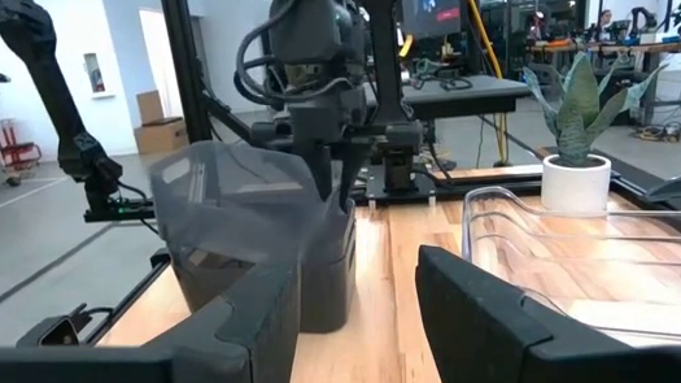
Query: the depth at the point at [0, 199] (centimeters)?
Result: Around 441.3 cm.
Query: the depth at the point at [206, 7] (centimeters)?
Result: Around 509.3 cm.
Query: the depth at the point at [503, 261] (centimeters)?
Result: Around 55.9 cm.
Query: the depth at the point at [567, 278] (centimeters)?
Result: Around 51.1 cm.
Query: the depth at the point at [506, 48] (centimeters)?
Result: Around 478.5 cm.
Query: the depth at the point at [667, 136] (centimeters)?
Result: Around 398.1 cm.
